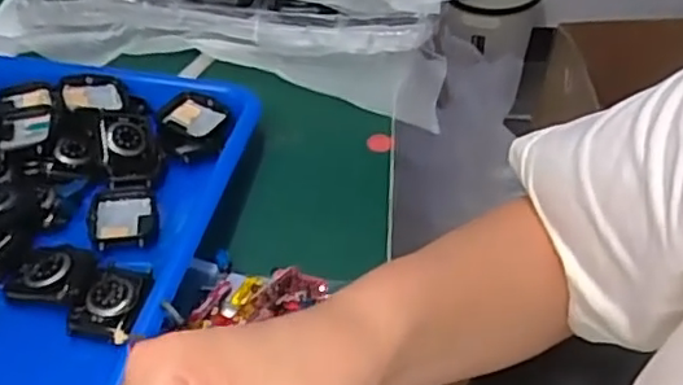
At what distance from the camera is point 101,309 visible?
1.205 ft

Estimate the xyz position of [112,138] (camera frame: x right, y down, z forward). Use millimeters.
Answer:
(-137, -32, 440)

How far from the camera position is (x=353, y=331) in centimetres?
25.8

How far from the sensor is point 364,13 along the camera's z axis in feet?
1.671

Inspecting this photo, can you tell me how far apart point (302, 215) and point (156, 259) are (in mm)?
107

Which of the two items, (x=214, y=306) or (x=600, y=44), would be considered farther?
(x=600, y=44)

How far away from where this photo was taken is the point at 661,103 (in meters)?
0.301

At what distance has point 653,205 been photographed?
0.293 m

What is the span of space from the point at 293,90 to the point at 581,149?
22.3 cm

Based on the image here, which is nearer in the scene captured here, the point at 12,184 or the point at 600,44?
the point at 12,184

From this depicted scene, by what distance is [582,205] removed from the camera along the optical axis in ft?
1.111

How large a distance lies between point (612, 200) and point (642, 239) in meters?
0.023

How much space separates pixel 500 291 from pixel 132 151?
0.774 ft

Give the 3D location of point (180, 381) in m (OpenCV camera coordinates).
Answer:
(-0.048, 0.056, 0.219)

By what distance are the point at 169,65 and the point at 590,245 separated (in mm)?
335

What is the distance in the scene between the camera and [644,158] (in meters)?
0.300

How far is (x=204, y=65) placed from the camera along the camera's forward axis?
1.727ft

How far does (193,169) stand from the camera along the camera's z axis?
17.82 inches

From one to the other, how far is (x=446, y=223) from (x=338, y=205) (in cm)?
38.6

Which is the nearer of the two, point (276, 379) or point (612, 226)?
point (276, 379)

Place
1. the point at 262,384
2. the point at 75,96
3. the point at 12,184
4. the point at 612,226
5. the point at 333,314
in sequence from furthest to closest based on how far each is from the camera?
the point at 75,96 → the point at 12,184 → the point at 612,226 → the point at 333,314 → the point at 262,384

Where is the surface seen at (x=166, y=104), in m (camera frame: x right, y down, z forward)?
(-0.115, -0.058, 0.484)

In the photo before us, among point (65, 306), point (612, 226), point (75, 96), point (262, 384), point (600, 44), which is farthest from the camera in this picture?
point (600, 44)
